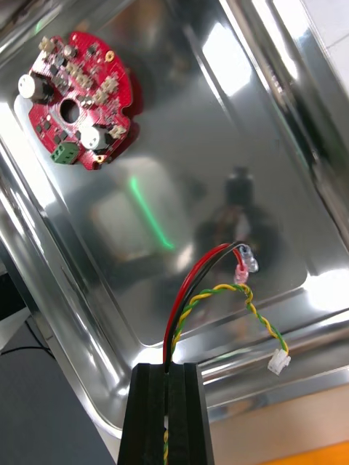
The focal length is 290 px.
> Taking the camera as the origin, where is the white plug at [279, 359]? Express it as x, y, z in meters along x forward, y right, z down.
(0.206, 0.080, 0.092)
